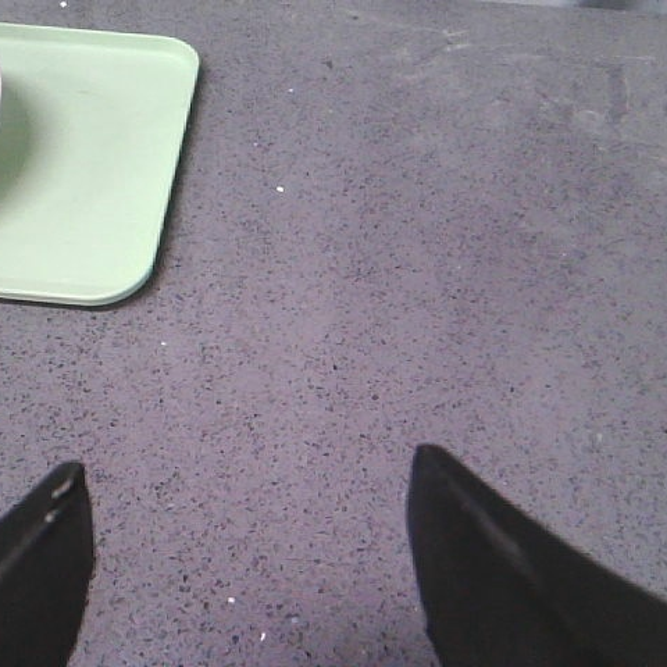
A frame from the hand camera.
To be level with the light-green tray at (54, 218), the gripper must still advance 13in.
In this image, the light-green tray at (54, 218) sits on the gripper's left.
